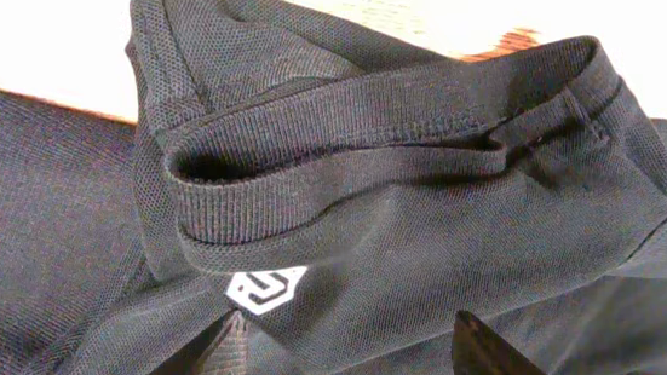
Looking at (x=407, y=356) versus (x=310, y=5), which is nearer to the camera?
(x=310, y=5)

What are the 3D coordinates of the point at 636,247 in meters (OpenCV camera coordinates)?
(0.130, 0.026, 0.161)

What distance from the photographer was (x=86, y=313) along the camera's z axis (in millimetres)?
135

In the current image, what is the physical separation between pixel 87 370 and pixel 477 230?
147 mm

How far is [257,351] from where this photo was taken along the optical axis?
15.4cm

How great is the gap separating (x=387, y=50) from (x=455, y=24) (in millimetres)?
25

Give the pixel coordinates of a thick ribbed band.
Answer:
(377, 154)

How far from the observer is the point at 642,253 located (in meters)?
0.165

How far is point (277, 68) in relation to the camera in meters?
0.116

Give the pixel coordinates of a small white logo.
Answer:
[265, 289]

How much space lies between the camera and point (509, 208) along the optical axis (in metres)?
0.149

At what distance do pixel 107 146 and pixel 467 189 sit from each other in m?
0.121

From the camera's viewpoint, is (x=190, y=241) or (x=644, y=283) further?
(x=644, y=283)

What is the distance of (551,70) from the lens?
0.441 ft

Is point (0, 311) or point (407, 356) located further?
point (407, 356)

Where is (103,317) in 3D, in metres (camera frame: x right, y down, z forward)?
(-0.078, 0.044, 0.136)

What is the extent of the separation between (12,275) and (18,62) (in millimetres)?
65

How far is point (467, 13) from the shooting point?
0.128m

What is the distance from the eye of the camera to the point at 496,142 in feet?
0.468
